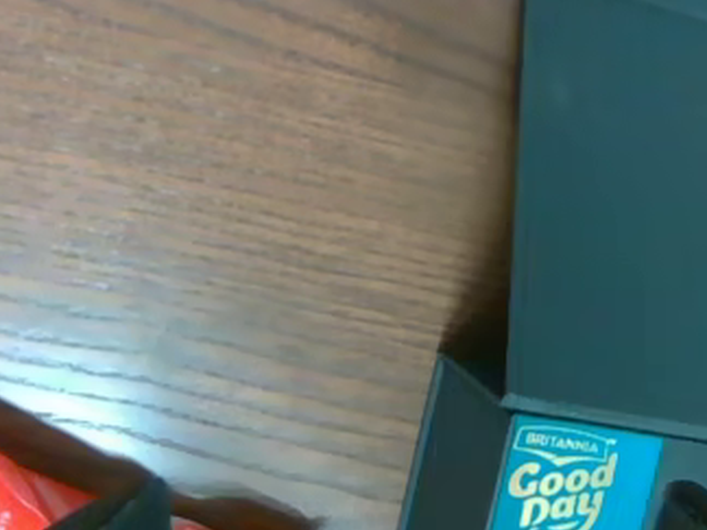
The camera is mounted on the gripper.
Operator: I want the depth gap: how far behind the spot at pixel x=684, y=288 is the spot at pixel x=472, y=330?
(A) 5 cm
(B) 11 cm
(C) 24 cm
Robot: (A) 5 cm
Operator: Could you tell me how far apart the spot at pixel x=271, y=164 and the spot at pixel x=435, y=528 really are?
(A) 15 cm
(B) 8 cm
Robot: (A) 15 cm
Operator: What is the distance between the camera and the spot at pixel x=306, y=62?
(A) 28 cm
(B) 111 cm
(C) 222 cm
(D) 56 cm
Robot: (A) 28 cm
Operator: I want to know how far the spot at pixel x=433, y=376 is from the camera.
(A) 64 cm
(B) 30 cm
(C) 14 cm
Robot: (B) 30 cm
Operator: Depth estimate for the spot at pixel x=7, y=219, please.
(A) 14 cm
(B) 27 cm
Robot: (B) 27 cm
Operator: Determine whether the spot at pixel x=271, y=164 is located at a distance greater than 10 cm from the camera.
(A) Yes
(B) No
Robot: (A) Yes
